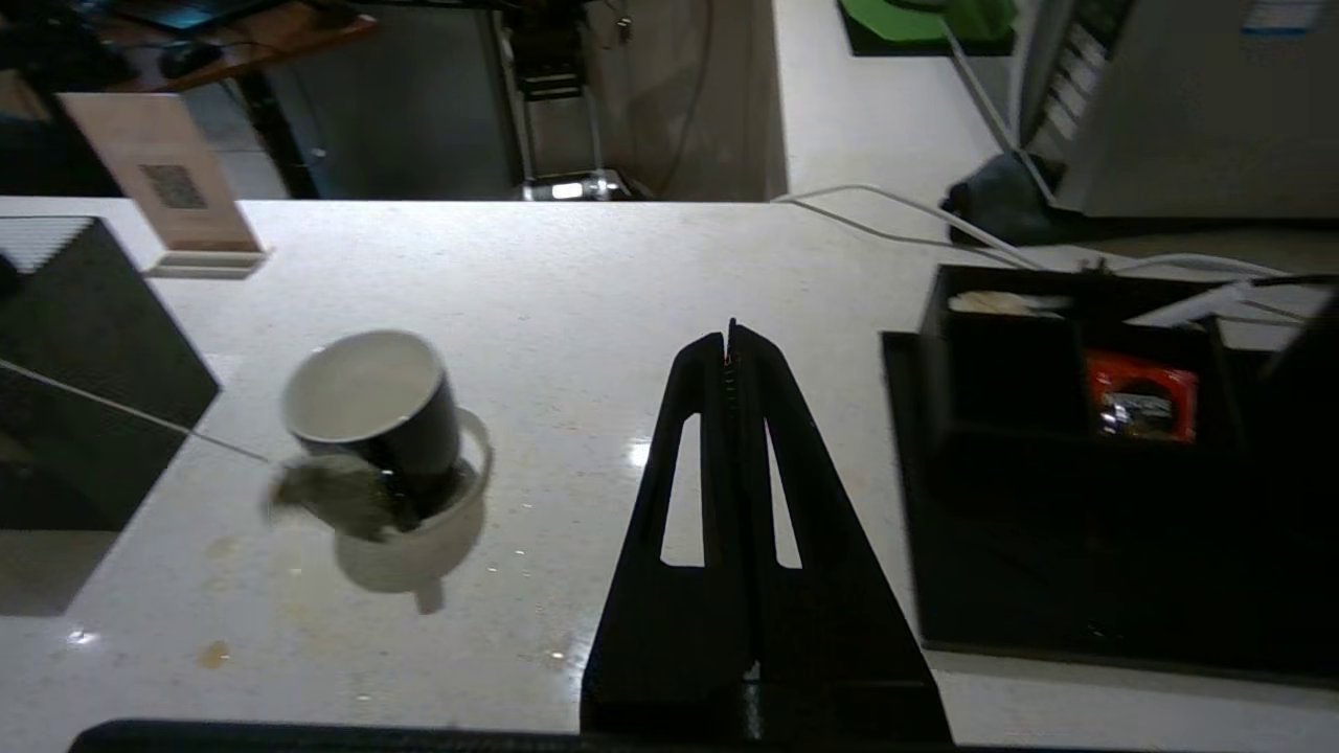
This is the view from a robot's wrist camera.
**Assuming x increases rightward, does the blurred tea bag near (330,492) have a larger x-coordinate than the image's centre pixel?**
no

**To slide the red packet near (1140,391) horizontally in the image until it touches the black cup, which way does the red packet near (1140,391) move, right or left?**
left

